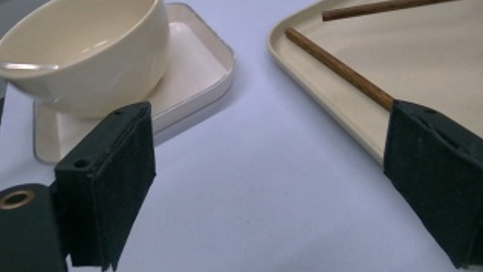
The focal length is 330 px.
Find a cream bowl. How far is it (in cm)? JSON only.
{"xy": [97, 32], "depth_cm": 27.6}
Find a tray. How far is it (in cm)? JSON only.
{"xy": [197, 77], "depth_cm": 25.4}
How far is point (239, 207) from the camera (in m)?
0.172
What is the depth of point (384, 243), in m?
0.141
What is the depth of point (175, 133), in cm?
22.1
